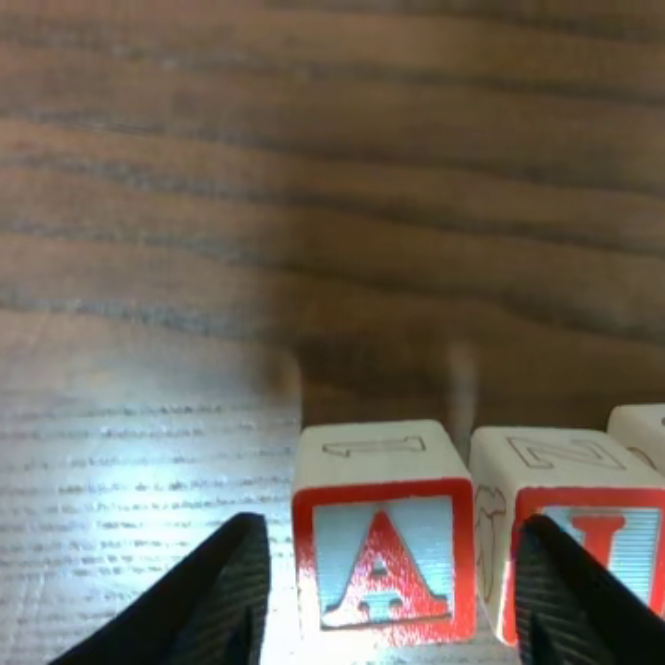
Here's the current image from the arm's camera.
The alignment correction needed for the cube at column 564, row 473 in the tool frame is 31 mm to the right and 6 mm up.
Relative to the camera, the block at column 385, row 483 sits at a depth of 88 mm.
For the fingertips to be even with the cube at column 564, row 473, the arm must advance 11 mm.
